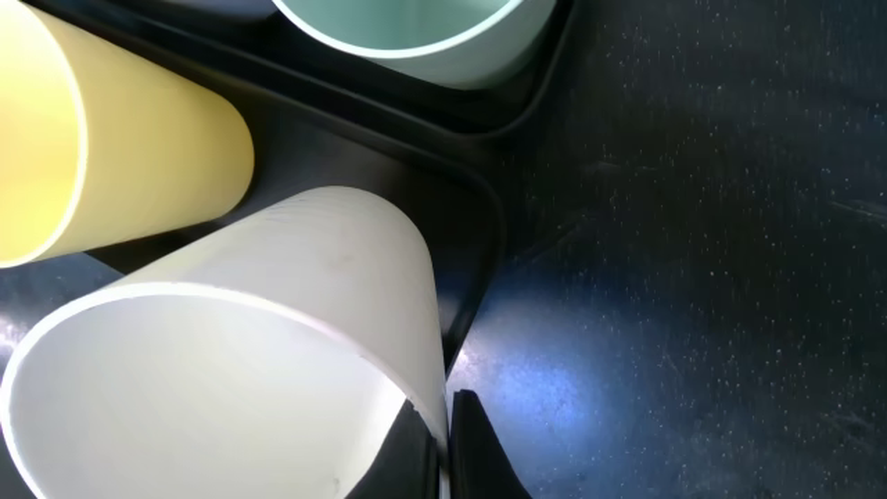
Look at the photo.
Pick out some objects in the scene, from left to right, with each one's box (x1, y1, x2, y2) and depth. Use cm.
- yellow cup: [0, 0, 254, 268]; 11.2 cm
- black plastic tray: [35, 0, 577, 139]; 17.8 cm

